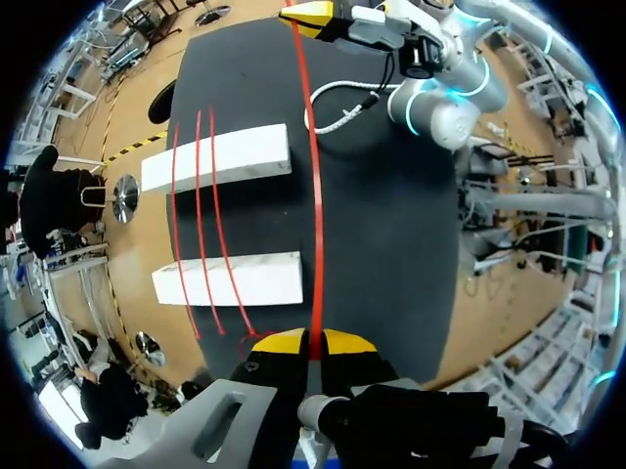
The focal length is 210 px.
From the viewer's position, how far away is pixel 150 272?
3.763ft

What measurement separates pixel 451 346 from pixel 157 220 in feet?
8.431

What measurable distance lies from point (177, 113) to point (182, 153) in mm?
221

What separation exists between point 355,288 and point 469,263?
98.7 cm

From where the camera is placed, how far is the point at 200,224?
28.8 centimetres

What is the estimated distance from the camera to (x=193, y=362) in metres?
1.267

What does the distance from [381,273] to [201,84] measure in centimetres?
63.2

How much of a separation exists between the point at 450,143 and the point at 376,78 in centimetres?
25.8

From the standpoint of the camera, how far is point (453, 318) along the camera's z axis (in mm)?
1370

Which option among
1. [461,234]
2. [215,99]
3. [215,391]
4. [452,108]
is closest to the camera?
[215,391]

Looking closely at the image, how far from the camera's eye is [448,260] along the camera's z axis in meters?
0.442

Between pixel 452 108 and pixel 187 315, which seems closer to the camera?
pixel 452 108

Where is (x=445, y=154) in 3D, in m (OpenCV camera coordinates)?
(0.314, -0.214, 0.406)

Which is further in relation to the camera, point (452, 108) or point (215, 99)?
point (215, 99)

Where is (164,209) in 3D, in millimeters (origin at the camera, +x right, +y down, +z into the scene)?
(-1019, -216, 1098)

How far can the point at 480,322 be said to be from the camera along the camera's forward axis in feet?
4.614

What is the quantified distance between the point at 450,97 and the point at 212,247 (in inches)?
21.15

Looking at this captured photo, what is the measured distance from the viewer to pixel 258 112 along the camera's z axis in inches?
14.46

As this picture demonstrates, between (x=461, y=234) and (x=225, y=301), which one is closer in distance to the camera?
(x=225, y=301)

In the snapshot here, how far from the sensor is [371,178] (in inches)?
15.89

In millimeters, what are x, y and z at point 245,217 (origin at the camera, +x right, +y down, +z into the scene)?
(-146, -49, 397)

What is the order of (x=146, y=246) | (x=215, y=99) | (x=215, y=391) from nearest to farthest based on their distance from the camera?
(x=215, y=391)
(x=215, y=99)
(x=146, y=246)

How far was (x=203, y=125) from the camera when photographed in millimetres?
359
